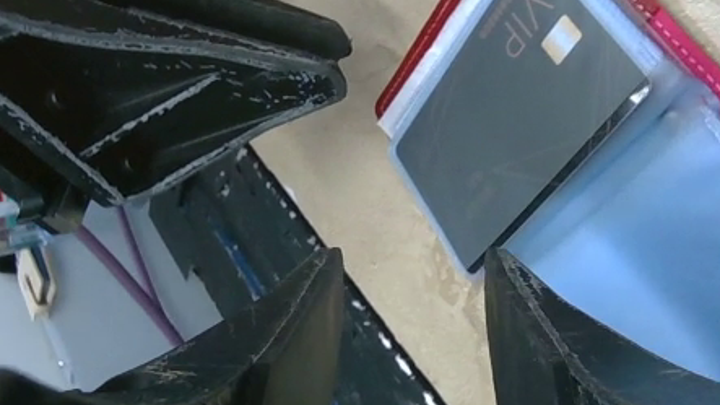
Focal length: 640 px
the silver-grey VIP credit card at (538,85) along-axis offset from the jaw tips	5.1 cm
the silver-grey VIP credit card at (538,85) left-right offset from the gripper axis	right by 3.5 cm
